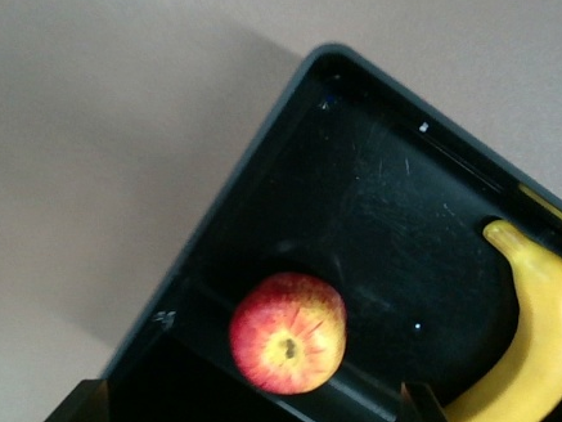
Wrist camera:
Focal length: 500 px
Prompt: Which way in the image should the apple be dragged so it ends up nearer the banana, right or left?
A. left
B. right
Response: B

Prompt: Starting your eye at the apple in the image and moving it to the banana, does your gaze move right or left?
A. left
B. right
Response: B

Prompt: A scan reads the image's pixels row by row starting from the top. Which does it reach first, the apple or the banana?
A. the apple
B. the banana
Response: A

Prompt: If a level laser beam moves downward across the image from its top, which of the banana or the apple does it cross first?
A. the apple
B. the banana
Response: A

